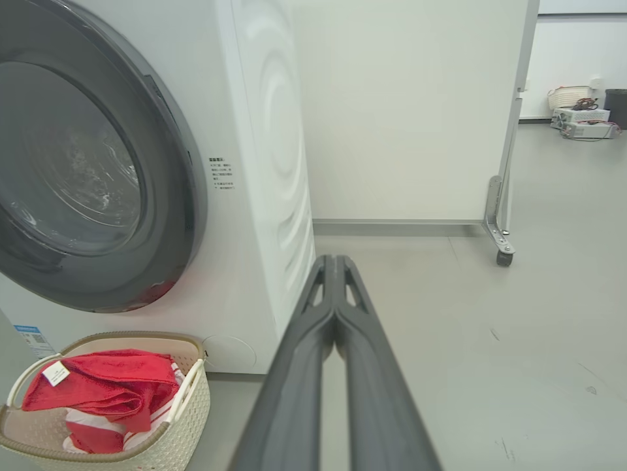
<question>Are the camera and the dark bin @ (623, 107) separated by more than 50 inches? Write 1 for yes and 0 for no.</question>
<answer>1</answer>
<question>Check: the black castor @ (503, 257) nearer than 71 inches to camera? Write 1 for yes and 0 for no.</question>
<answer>1</answer>
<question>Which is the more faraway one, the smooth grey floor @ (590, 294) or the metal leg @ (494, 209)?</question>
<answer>the metal leg</answer>
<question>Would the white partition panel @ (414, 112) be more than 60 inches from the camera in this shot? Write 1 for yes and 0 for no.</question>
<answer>0</answer>
